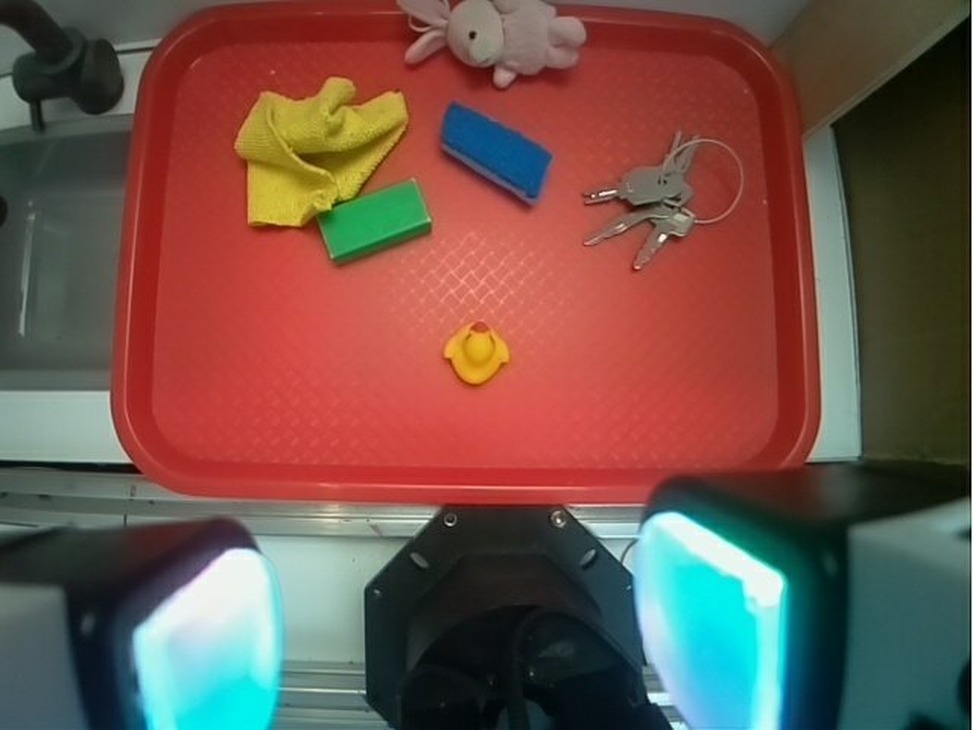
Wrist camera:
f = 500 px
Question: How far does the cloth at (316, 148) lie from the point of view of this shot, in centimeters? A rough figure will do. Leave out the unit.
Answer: 26

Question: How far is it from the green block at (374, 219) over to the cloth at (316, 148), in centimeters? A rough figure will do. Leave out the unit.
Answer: 5

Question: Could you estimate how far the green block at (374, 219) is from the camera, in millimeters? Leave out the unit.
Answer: 279

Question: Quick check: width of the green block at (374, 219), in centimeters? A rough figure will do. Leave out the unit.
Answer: 3

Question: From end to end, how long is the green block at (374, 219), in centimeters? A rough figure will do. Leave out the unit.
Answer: 6

